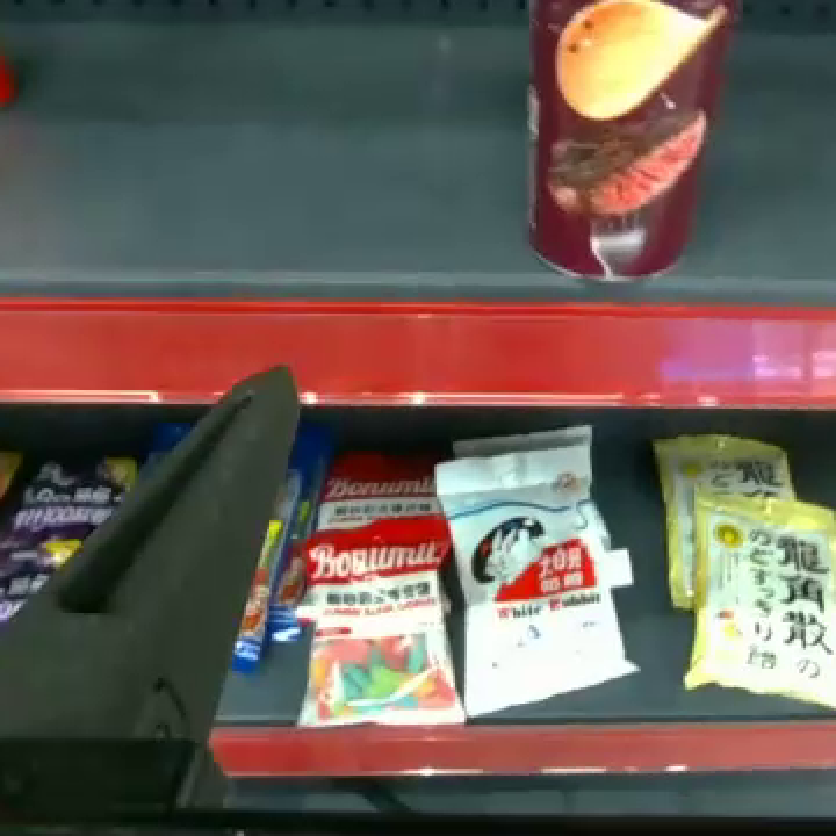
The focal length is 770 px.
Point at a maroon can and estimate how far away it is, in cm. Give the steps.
Position in the image: (628, 128)
Edge pixels: (535, 140), (707, 140)
Size in the image = 707 - 535 = 172 px
Physical size: about 6.0 cm
Depth = focal length * physical size / size in the image = 770 * 6.0 / 172 = 26.9 cm
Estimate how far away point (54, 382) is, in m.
0.29
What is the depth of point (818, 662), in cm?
61.6
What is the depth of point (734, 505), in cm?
70.6
